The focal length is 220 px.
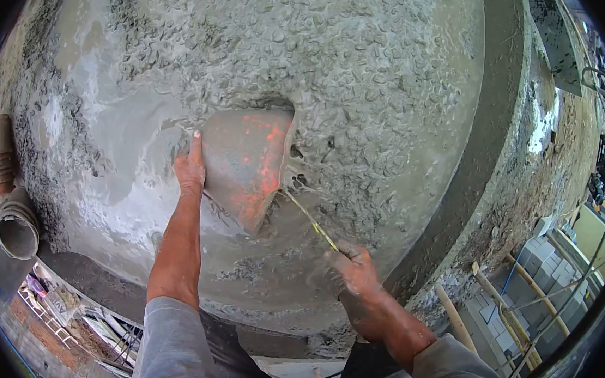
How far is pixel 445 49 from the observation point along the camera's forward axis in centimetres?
36.0

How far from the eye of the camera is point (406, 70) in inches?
14.88

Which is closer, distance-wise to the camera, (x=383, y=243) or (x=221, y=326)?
(x=221, y=326)

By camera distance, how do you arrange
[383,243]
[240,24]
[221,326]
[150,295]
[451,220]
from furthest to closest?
[383,243], [451,220], [221,326], [240,24], [150,295]

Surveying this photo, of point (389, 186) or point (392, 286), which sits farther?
point (392, 286)

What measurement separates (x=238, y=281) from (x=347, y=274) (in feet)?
1.604

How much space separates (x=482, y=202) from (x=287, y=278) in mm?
613

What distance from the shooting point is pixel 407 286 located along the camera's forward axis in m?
0.563

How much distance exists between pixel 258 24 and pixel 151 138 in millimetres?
387

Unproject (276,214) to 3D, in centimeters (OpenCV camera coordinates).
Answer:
(-6.2, 6.1, 51.2)

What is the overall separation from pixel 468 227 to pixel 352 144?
36.6 centimetres

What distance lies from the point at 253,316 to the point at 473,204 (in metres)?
0.836

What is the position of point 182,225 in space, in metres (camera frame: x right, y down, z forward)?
(-0.195, 0.060, 0.315)

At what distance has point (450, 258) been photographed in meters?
0.468

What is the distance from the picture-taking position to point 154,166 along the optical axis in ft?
1.630

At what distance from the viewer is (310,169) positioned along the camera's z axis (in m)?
0.443

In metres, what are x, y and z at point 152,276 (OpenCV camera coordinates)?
(-0.210, 0.122, 0.234)

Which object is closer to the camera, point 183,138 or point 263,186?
point 263,186

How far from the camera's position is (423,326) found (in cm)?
28.2

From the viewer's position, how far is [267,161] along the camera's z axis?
391mm

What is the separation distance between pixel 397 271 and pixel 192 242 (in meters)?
0.618

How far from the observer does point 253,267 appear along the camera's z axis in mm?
641

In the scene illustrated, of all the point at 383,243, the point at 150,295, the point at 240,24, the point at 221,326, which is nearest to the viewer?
the point at 150,295
